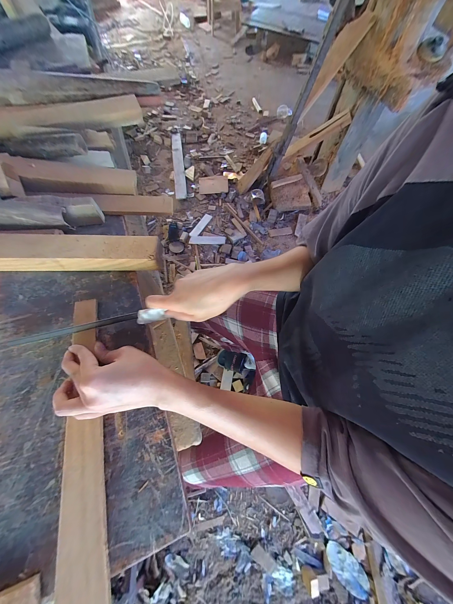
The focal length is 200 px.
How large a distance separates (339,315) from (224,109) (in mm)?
2243

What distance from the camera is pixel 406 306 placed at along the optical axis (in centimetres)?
18.0

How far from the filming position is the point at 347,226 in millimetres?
232

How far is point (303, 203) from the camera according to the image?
1.254 metres

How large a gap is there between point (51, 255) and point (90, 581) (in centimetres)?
37.7

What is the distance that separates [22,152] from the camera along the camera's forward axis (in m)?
0.357

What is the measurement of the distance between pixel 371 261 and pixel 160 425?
12.56 inches

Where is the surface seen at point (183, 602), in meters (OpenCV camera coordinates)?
(-0.146, 1.013, 0.665)

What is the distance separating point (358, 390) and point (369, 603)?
113.3 centimetres

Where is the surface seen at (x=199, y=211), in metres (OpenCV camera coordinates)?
(-0.174, -0.581, 1.271)

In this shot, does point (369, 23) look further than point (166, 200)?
Yes

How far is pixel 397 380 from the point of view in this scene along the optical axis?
17.6 centimetres

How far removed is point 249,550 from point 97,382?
39.56 inches

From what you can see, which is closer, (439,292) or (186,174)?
(439,292)

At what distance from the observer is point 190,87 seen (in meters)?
1.825

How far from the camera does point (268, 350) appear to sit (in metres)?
0.445

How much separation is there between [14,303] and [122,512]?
0.319 meters

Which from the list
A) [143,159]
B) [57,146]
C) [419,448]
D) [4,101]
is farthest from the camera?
[143,159]

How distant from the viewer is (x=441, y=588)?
14.6cm

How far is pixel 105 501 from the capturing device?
226 millimetres

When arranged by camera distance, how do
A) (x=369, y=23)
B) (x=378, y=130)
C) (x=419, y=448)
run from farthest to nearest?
(x=378, y=130) > (x=369, y=23) > (x=419, y=448)

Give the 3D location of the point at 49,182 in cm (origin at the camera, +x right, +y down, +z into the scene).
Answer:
(-31.5, -21.3, 35.0)

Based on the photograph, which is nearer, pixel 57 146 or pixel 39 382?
pixel 39 382
